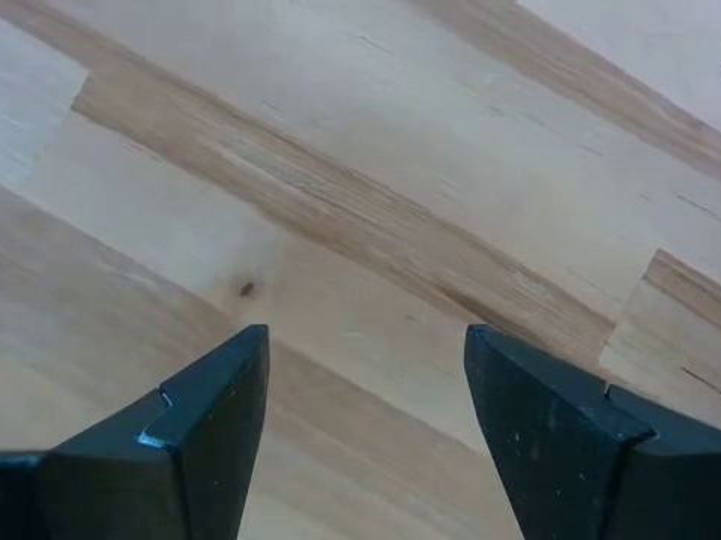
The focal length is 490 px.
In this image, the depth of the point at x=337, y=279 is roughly 153 millimetres.
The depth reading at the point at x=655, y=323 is 167 millimetres.
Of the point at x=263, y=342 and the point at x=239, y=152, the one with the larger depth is the point at x=239, y=152.
